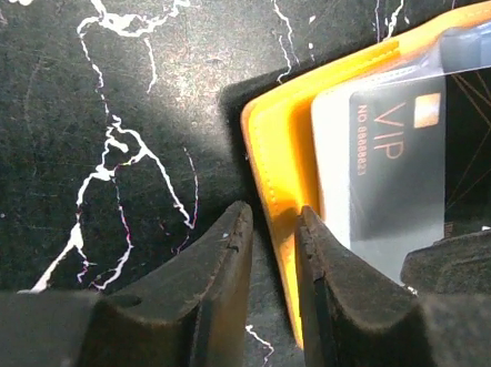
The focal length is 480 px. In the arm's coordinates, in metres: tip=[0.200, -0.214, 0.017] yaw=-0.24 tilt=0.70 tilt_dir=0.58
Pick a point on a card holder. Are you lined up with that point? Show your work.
Card holder: at (274, 116)
Where the gripper would land if it went straight down: (270, 214)
Error right in the image ≈ 0.000 m
Error up in the image ≈ 0.032 m
Image right, in the arm's axes = (cos(yaw), sin(yaw)) = (cos(-0.24), sin(-0.24)) = (0.971, -0.238)
Image up, in the arm's axes = (-sin(yaw), cos(yaw)) = (0.238, 0.971)
Move = error right * image right + error up * image up = 0.000 * (0.971, -0.238) + 0.032 * (0.238, 0.971) = (0.008, 0.031) m
New position = tip + move = (0.200, -0.214) + (0.008, 0.031) = (0.208, -0.183) m
Distance to move = sqrt(0.008^2 + 0.031^2) = 0.032 m
Lined up (within 0.02 m)? 0.032 >= 0.02, so no
